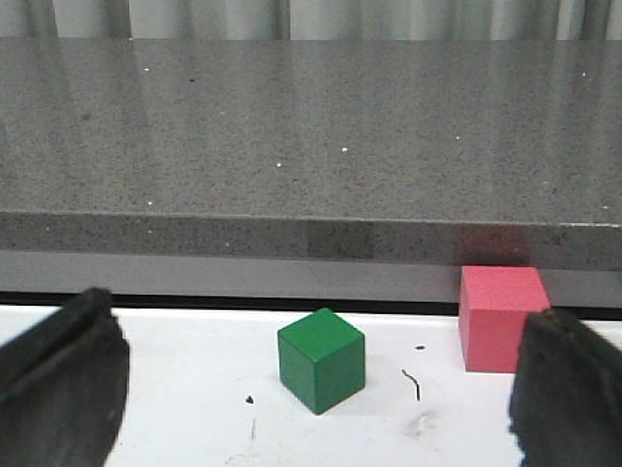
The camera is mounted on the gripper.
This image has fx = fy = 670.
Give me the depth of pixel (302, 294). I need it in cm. Around 60.8 cm.
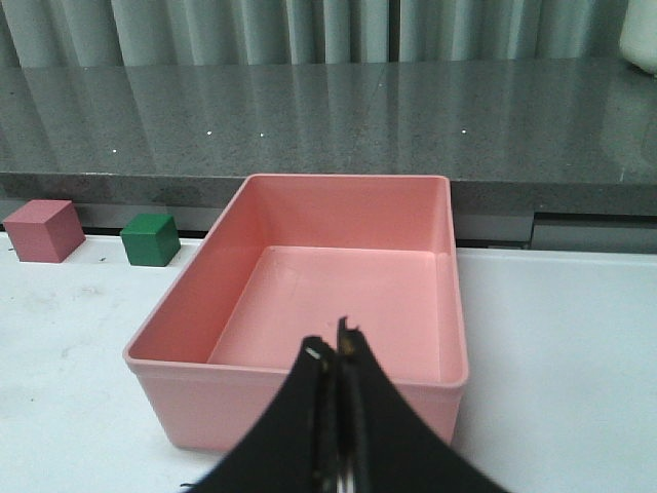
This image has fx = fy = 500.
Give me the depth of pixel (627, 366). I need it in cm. Around 45.7 cm.
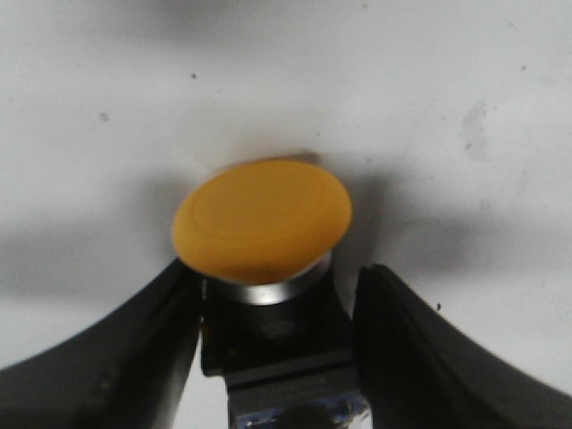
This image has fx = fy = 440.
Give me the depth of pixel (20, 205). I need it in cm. Around 10.9 cm.
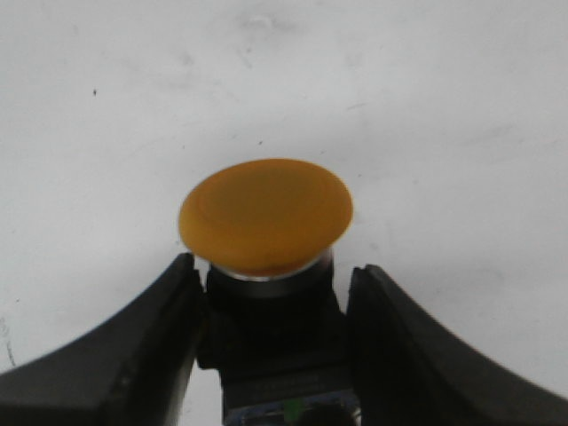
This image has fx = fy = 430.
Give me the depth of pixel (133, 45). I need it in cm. Around 22.6 cm.
